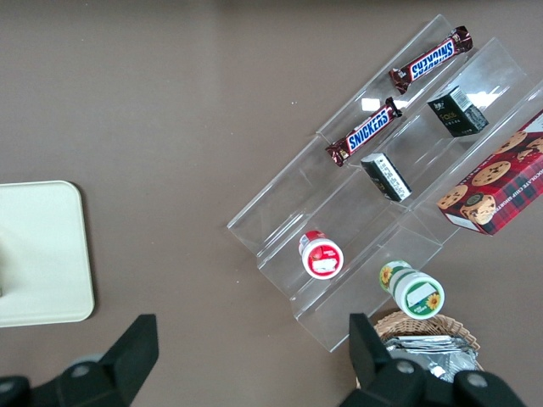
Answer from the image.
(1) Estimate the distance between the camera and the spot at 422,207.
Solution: ~52.8 centimeters
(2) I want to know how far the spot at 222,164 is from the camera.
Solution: ~59.8 centimeters
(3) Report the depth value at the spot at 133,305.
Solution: ~62.6 centimeters
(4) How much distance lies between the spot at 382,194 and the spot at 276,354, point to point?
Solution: ~36.2 centimeters
